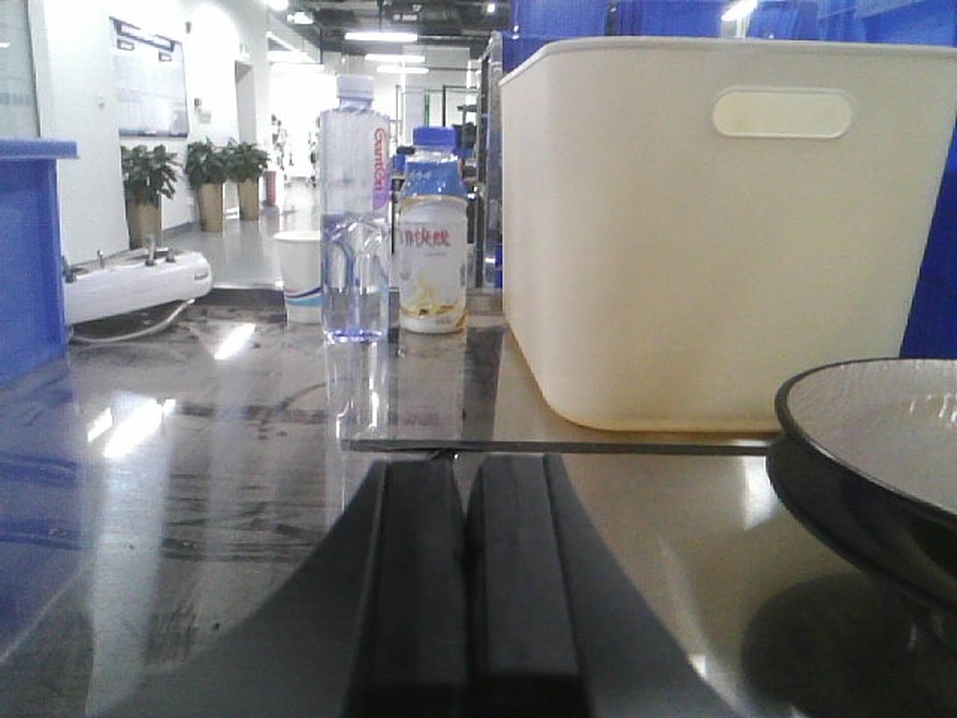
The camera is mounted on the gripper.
- how wide the small drink bottle at pixel column 431, row 241 is? Answer in mm. Just the number.
= 62
- What's the range from the camera to the paper cup at pixel column 302, row 275? Answer in mm. Just the number.
= 687
- Out of the small drink bottle at pixel column 431, row 241 and the disk at pixel column 882, row 434, which one is the farther away?
= small drink bottle
- Quick question, how long is the small drink bottle at pixel column 431, row 241? Answer in mm. Just the number.
= 184
